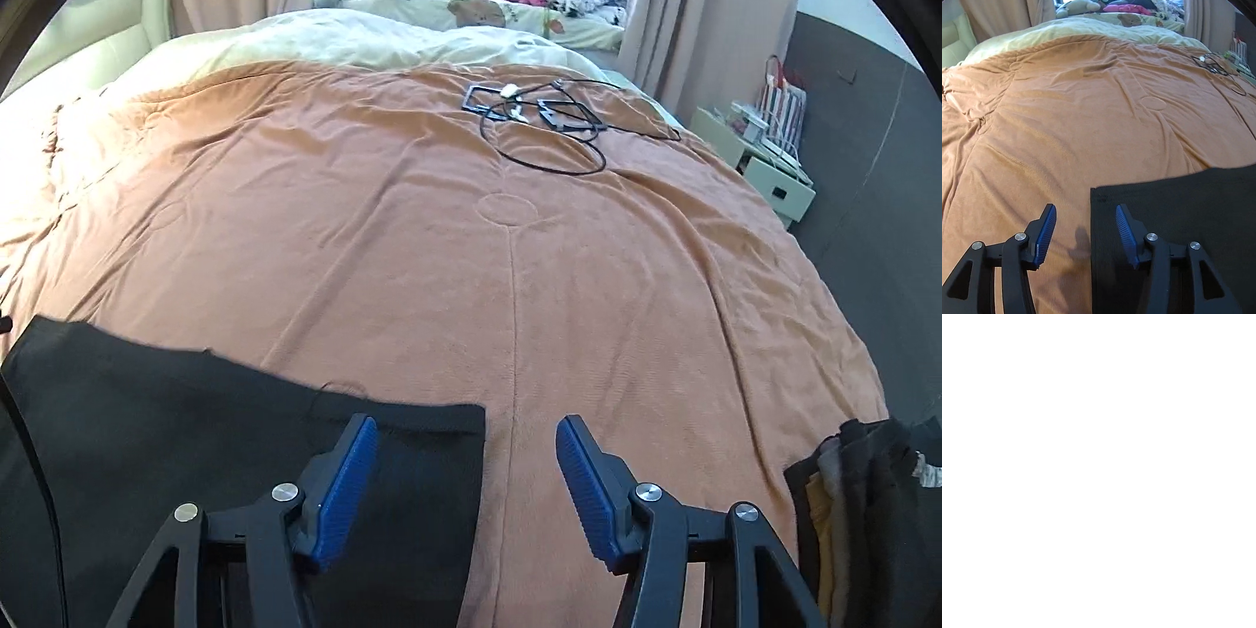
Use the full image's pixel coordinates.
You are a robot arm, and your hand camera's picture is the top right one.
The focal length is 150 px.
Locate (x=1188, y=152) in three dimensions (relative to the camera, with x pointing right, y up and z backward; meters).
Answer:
(0.127, 0.007, -0.189)

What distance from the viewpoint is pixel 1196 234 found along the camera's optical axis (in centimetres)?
11.8

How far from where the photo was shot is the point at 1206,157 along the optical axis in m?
0.182

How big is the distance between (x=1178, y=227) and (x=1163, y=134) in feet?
0.440

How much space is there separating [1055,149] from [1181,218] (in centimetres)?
17.7

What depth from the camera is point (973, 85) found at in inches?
14.02

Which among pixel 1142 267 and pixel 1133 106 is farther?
pixel 1133 106

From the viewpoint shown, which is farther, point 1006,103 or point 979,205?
point 1006,103

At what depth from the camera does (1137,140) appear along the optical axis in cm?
20.5

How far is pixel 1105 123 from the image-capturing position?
0.228 meters

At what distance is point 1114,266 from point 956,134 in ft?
1.385

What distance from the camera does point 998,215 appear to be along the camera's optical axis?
0.465 feet

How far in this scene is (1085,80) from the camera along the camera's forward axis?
12.92 inches

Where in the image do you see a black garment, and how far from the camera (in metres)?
[1194, 218], 0.129 metres

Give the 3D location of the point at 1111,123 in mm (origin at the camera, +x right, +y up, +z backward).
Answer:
(19, 51, -228)

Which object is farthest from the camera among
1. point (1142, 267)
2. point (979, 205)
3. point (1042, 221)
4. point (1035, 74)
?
point (1035, 74)

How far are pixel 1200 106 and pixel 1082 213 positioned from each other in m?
0.309

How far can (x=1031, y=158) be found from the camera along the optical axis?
0.632 feet
